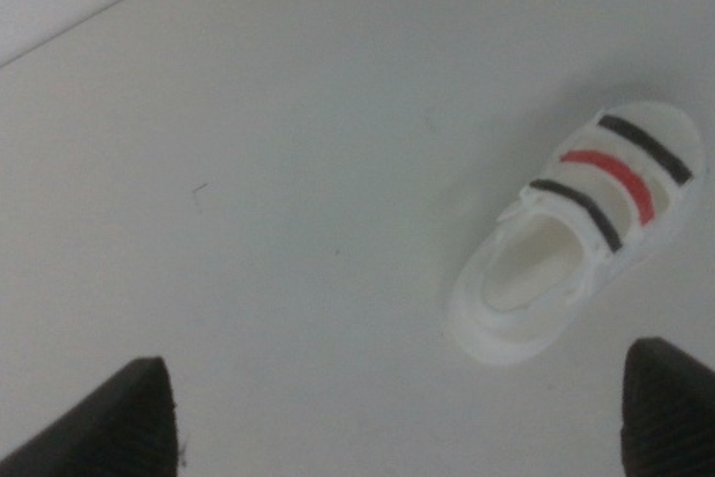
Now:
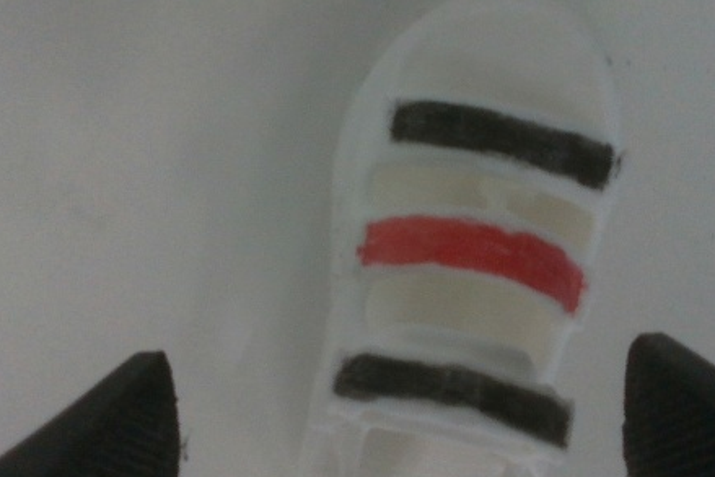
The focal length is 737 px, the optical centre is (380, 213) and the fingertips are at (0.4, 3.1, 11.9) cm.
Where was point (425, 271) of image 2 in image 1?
[589, 168]
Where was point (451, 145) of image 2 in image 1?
[623, 136]
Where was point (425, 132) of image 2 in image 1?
[614, 127]
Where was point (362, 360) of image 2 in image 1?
[544, 181]
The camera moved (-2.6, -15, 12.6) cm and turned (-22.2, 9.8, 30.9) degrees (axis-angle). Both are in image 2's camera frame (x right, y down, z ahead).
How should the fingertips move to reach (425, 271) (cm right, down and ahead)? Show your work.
In image 1: (589, 168)
Lens distortion: small
Corrected for the turn = (589, 168) rotated by (22.2, -9.8, -30.9) degrees = (342, -204)
Shift in y = -204 - 271 = -475 px
Pixels from centre = -204 - 213 = -417 px
Depth = (focal length * move down - pixels from centre * move ahead) / shift = (737 * (-15) - (-417) * 12.6) / (-475) = (-11055 - (-5254.2)) / (-475) = -5800.8 / (-475) = 12.2 cm
Right of the camera = (x - centre x) * depth / focal length = (425 - 380) * 12.2 / 737 = 0.7 cm
Down from the camera = (y - centre y) * depth / focal length = (271 - 213) * 12.2 / 737 = 1.0 cm
Offset = (right, down, depth) - fingertips = (0.7, 1.0, 12.2) - (0.4, 3.1, 11.9) = (0.3, -2.1, 0.3) cm
Between the fingers? no
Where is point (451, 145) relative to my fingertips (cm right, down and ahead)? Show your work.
In image 1: (623, 136)
Lens distortion: small
Corrected for the turn = (623, 136) rotated by (22.2, -9.8, -30.9) degrees = (357, -259)
Shift in y = -259 - 145 = -404 px
Pixels from centre = -259 - 213 = -472 px
Depth = (focal length * move down - pixels from centre * move ahead) / shift = (737 * (-15) - (-472) * 12.6) / (-404) = (-11055 - (-5947.2)) / (-404) = -5107.8 / (-404) = 12.6 cm
Right of the camera = (x - centre x) * depth / focal length = (451 - 380) * 12.6 / 737 = 1.2 cm
Down from the camera = (y - centre y) * depth / focal length = (145 - 213) * 12.6 / 737 = -1.2 cm
Offset = (right, down, depth) - fingertips = (1.2, -1.2, 12.6) - (0.4, 3.1, 11.9) = (0.8, -4.3, 0.7) cm
Between the fingers? no
